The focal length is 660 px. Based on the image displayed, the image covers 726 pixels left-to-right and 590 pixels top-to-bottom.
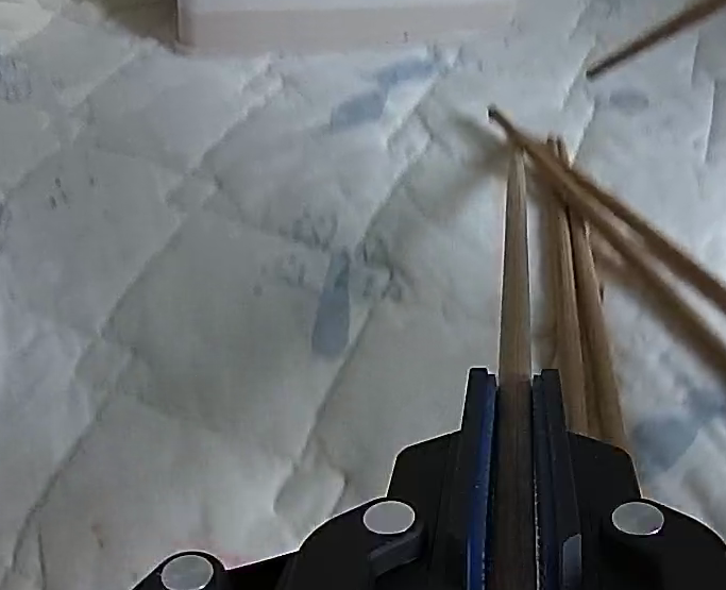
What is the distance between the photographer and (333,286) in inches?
8.70

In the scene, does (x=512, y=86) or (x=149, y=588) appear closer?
(x=149, y=588)

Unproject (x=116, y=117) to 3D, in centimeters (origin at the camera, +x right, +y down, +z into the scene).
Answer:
(-11.4, -7.5, 27.2)

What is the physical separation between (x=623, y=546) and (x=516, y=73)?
288 mm

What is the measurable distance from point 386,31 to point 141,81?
5.03 inches

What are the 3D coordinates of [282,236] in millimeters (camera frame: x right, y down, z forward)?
(-29, -20, 233)

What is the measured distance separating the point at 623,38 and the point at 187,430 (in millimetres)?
335

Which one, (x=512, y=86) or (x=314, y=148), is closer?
(x=314, y=148)

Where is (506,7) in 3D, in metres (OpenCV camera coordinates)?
(0.076, -0.160, 0.334)

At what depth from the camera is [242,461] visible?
17.9cm

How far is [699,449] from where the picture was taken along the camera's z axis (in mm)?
185

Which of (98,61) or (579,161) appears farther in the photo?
(98,61)

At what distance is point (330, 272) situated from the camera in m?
0.224

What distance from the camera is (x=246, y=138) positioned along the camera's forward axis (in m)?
0.268

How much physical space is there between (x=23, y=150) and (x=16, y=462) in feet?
0.469

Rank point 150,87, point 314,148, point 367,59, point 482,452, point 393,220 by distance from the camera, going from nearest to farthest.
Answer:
point 482,452 < point 393,220 < point 314,148 < point 150,87 < point 367,59

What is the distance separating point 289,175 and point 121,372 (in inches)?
4.09

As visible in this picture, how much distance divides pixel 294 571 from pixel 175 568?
1.6 centimetres

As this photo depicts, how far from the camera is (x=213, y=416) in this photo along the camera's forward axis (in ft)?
0.615

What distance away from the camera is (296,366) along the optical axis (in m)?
0.200

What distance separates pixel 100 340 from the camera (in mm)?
200

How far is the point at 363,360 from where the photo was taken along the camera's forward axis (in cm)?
20.3

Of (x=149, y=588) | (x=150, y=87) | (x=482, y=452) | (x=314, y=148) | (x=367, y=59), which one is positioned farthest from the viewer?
(x=367, y=59)
